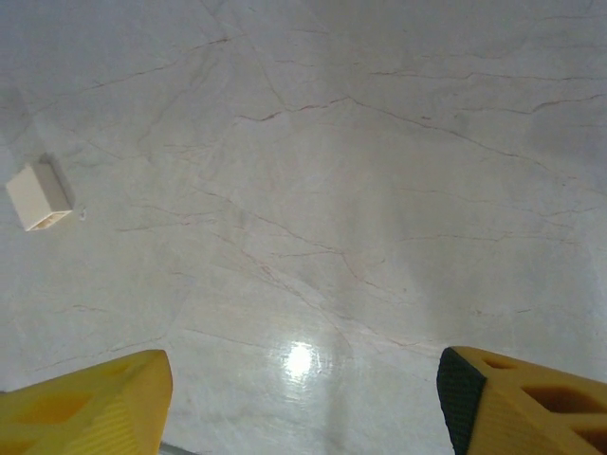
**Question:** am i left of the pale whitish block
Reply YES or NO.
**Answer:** NO.

